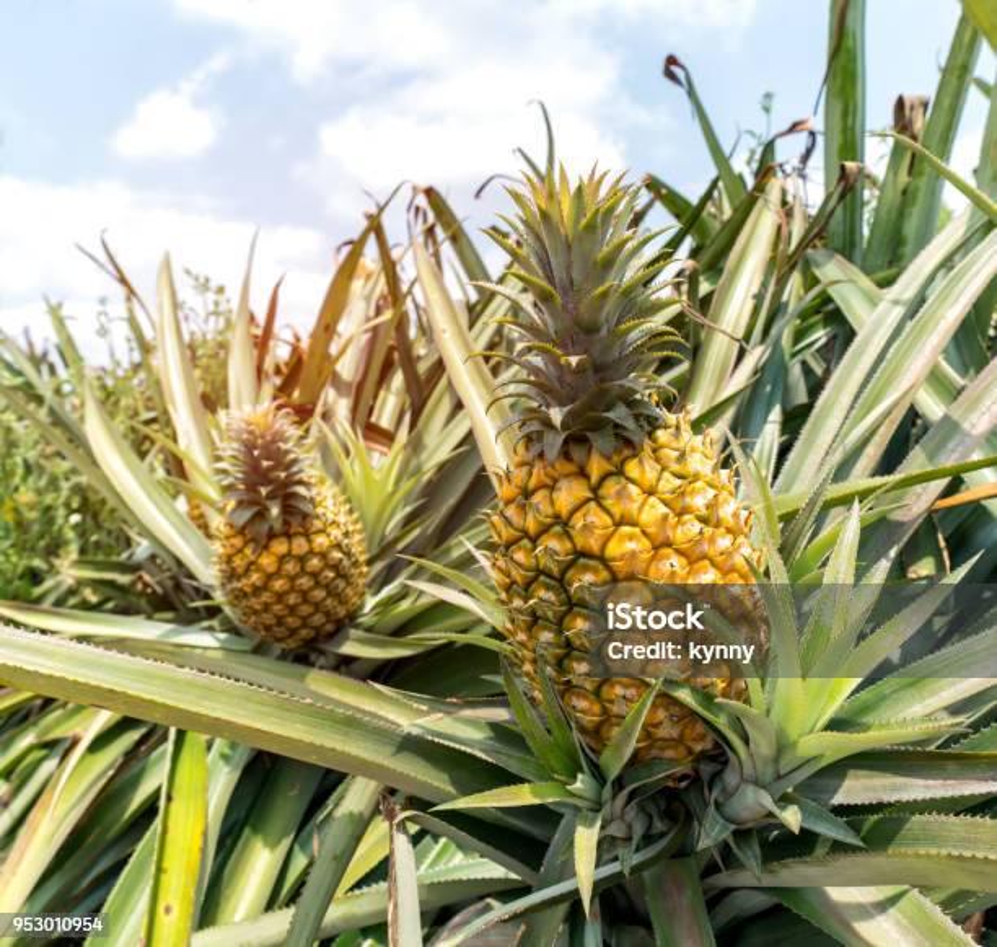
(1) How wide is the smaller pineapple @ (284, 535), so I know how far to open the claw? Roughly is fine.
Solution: 4 inches
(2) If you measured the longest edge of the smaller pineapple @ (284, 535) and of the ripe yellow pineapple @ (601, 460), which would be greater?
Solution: the ripe yellow pineapple
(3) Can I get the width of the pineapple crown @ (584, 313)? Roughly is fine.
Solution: 3 inches
